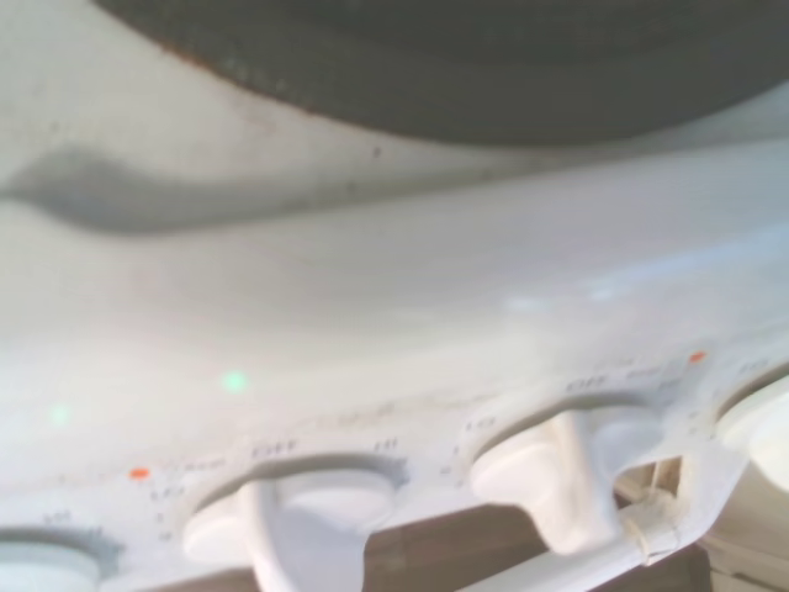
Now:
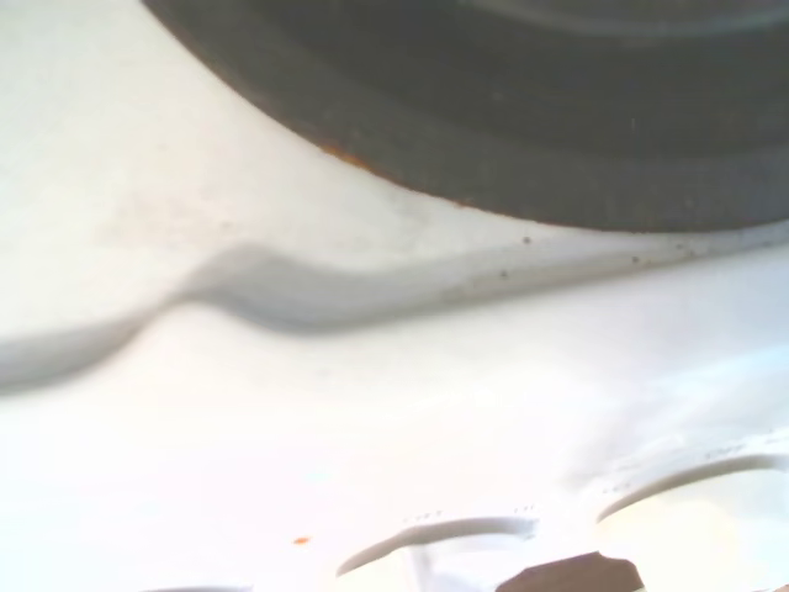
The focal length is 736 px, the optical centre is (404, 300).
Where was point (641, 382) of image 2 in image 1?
[484, 294]
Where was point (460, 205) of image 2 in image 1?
[308, 112]
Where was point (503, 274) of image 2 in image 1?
[350, 184]
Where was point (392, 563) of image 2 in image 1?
[243, 497]
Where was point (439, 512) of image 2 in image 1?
[292, 443]
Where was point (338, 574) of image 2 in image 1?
[193, 515]
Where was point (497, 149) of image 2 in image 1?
[342, 53]
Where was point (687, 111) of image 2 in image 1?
[543, 28]
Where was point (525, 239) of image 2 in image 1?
[375, 150]
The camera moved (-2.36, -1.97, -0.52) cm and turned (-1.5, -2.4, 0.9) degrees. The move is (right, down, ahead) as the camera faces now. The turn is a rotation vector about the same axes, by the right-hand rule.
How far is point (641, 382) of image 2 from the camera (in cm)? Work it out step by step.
Match in image 1: (484, 294)
Lens distortion: small
Without the rotation = (484, 294) rotated by (1.5, 2.4, -0.9) degrees = (515, 273)
Parallax in x = 515 - 641 = -126 px
Pixels from centre = 515 - 404 = 111 px
Depth = (focal length · move right - pixels from centre · move ahead) / parallax = (736 · (-2.36) - 111 · (-0.52)) / (-126) = (-1736.96 - (-57.72)) / (-126) = -1679.24 / (-126) = 13.3 cm
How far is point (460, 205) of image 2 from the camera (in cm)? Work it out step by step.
Match in image 1: (308, 112)
Lens distortion: small
Without the rotation = (308, 112) rotated by (1.5, 2.4, -0.9) degrees = (336, 94)
Parallax in x = 336 - 460 = -124 px
Pixels from centre = 336 - 404 = -68 px
Depth = (focal length · move right - pixels from centre · move ahead) / parallax = (736 · (-2.36) - (-68) · (-0.52)) / (-124) = (-1736.96 - 35.36) / (-124) = -1772.32 / (-124) = 14.3 cm
